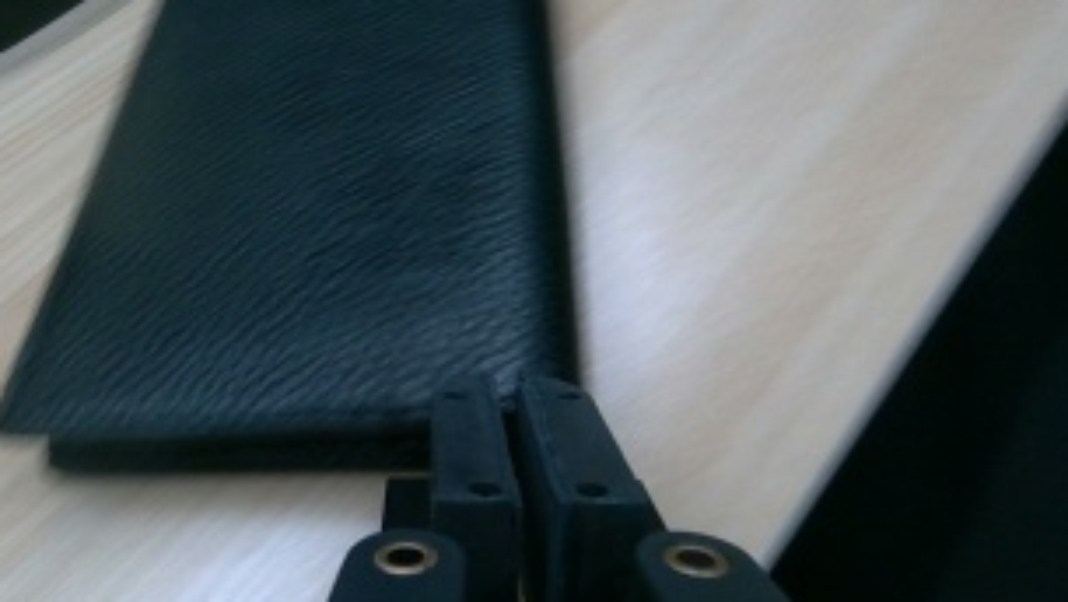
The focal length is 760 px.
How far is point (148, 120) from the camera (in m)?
0.169
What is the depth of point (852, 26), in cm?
16.8
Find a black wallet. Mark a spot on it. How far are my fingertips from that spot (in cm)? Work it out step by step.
Where the fingertips would meet: at (495, 446), depth ≈ 11.4 cm
Black wallet: at (313, 264), depth ≈ 14.0 cm
Forward = object depth − fingertip depth = 14.0 − 11.4 = 2.6 cm
Right of the fingertips ≈ -3.1 cm
Down from the fingertips ≈ -3.2 cm
Straight-line distance = √(forward² + right² + down²) = √(2.6² + (-3.1)² + (-3.2)²) = 5.2 cm
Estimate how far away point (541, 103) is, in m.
0.156
